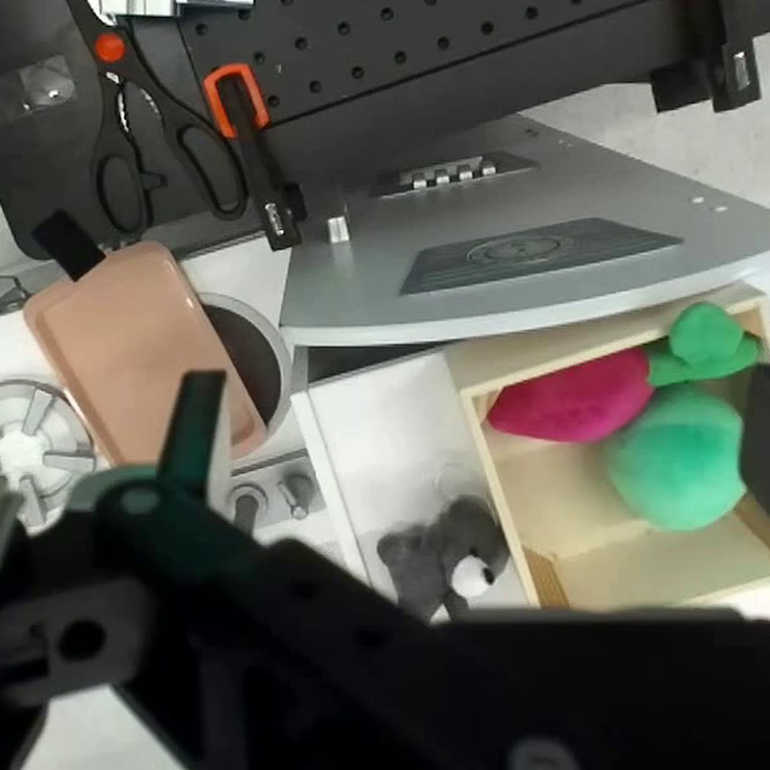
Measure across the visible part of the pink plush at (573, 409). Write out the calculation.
Physical span ≈ 3.4 cm
Opposite edges: (561, 371), (583, 441)
Apparent span = sqrt((583 - 561)^2 + (441 - 371)^2) = 73 px
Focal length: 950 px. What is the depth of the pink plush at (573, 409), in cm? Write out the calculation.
Depth = focal length * physical span / apparent span = 950 * 3.4 / 73 = 44.2 cm
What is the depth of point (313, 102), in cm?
54.6
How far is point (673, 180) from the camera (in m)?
0.59
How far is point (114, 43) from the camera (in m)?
0.55
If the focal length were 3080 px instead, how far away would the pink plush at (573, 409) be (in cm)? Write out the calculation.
Depth = focal length * physical span / apparent span = 3080 * 3.4 / 73 = 143.5 cm
